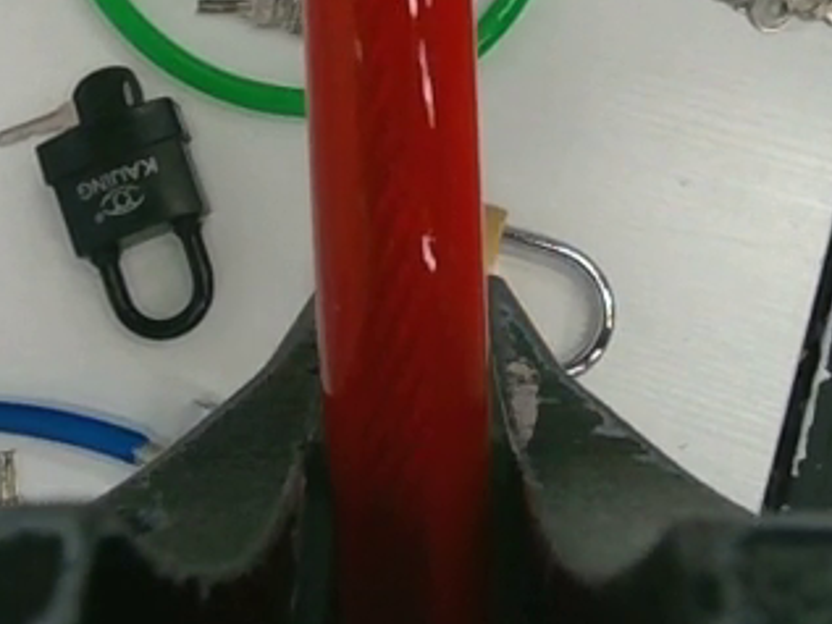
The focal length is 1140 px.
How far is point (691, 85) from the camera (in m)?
0.45
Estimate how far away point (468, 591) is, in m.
0.09
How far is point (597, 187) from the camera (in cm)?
44.5
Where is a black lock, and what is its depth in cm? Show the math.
Location: (116, 161)
Endpoints: (84, 79), (188, 328)
Size in the image = sqrt((188 - 84)^2 + (328 - 79)^2) = 270 px
Real size: about 11.1 cm
Depth = focal length * real size / size in the image = 1140 * 11.1 / 270 = 46.9 cm
